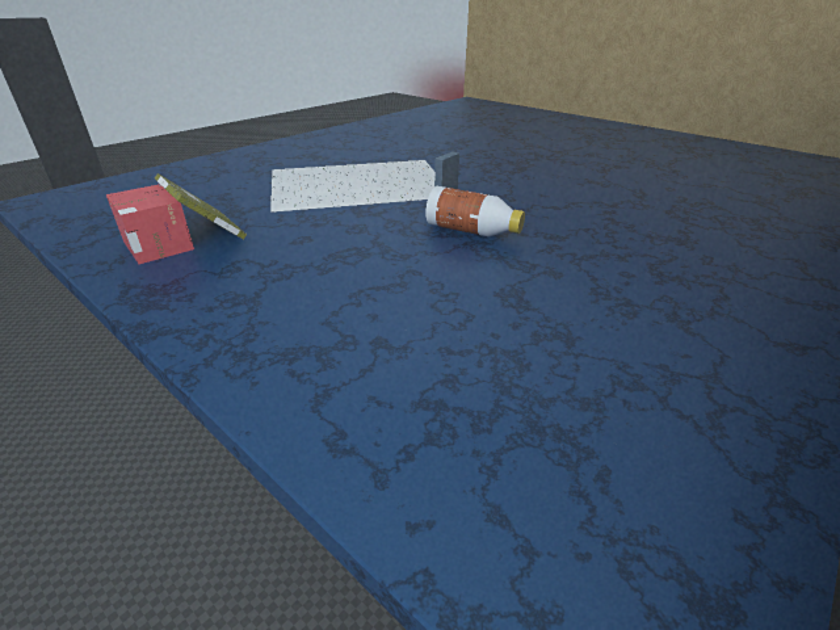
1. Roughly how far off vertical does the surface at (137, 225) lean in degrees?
Approximately 0°
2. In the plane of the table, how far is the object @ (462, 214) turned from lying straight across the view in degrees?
Approximately 27°
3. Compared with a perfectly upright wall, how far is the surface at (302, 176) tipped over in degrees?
Approximately 90°
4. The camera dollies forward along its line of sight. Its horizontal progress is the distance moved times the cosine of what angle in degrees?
Approximately 35°
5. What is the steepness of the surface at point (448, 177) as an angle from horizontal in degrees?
Approximately 90°
